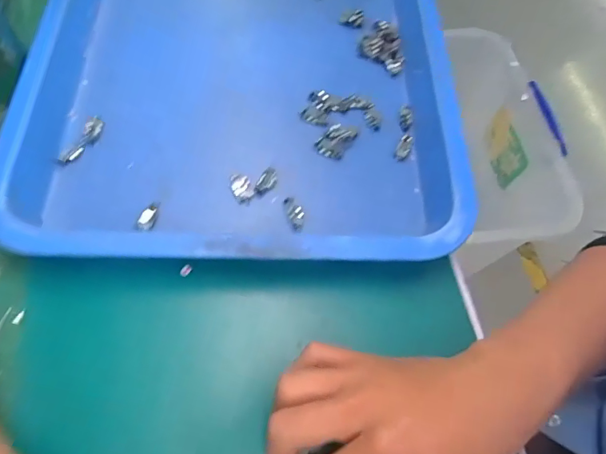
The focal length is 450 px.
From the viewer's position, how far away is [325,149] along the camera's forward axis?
370 mm

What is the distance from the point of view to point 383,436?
0.743ft

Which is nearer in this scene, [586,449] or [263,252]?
[263,252]

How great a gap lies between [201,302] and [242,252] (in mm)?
85

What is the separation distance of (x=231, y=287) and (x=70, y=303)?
0.378ft

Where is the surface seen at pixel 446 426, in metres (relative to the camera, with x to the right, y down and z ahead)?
(0.075, 0.105, 0.244)

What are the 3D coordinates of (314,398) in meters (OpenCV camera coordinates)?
(0.006, 0.095, 0.256)

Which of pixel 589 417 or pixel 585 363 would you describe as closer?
pixel 585 363

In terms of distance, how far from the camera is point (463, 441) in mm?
245

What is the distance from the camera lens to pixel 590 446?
387 millimetres

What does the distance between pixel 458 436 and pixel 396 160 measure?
21.1cm

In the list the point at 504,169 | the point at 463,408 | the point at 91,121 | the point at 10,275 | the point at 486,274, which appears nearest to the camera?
the point at 463,408

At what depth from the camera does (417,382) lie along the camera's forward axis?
0.261 meters

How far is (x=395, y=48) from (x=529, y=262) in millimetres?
941

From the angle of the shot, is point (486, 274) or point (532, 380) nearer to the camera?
point (532, 380)

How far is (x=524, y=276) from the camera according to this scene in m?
1.183

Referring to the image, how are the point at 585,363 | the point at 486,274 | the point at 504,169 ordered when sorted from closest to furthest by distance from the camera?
the point at 585,363 → the point at 504,169 → the point at 486,274

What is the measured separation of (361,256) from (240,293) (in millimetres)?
112

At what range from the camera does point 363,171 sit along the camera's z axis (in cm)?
37.1

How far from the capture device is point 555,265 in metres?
1.157

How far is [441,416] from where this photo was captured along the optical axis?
0.246 meters

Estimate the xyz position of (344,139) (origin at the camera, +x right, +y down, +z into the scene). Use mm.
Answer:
(34, -73, 374)

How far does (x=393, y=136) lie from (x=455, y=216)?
0.098 meters
